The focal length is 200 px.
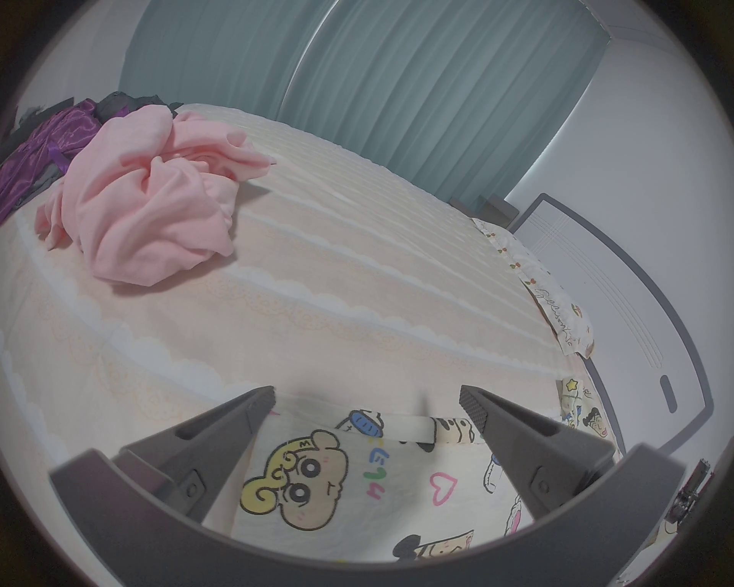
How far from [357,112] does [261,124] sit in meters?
0.631

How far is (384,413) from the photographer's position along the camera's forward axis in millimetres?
101

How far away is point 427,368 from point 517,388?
0.146 meters

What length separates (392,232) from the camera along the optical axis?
0.295 metres

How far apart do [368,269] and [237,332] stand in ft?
0.436

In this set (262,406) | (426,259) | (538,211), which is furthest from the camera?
(538,211)

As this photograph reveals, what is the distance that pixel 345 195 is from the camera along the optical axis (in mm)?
318

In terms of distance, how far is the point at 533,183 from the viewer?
98.9cm

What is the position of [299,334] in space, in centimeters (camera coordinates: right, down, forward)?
(-4.0, 2.5, 11.6)

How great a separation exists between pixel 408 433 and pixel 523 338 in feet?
1.054

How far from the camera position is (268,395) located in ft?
0.254

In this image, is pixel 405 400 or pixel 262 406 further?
pixel 405 400

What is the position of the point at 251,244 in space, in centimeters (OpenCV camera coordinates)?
(-9.3, -4.0, 14.7)

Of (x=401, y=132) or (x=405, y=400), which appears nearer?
(x=405, y=400)

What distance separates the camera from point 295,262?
157 millimetres

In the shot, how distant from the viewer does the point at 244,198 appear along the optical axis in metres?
0.185

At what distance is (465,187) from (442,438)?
5.207 feet

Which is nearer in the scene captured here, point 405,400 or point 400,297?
point 405,400

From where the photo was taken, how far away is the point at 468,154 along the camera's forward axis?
42.01 inches

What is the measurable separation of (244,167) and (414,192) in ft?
2.361

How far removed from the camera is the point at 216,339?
0.089 metres

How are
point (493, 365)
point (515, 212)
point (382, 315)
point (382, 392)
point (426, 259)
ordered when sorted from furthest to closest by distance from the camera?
1. point (515, 212)
2. point (426, 259)
3. point (493, 365)
4. point (382, 315)
5. point (382, 392)

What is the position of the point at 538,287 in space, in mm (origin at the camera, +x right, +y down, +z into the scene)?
(583, -19, 535)
